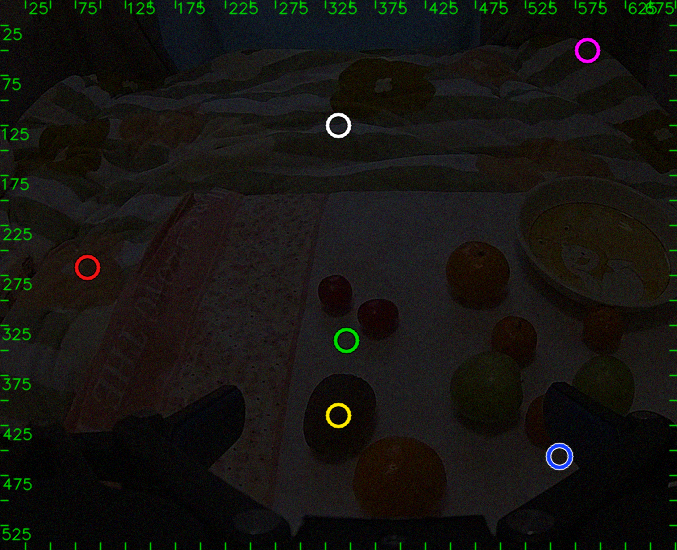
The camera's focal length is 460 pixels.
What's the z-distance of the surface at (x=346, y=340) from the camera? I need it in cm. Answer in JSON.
{"answer_cm": 40}

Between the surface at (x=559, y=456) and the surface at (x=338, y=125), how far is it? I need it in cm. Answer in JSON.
{"answer_cm": 87}

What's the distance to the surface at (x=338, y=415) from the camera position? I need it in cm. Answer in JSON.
{"answer_cm": 32}

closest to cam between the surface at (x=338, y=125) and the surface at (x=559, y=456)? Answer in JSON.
{"answer": "surface at (x=559, y=456)"}

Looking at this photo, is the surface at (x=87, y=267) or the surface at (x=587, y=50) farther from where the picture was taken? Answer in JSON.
{"answer": "surface at (x=587, y=50)"}

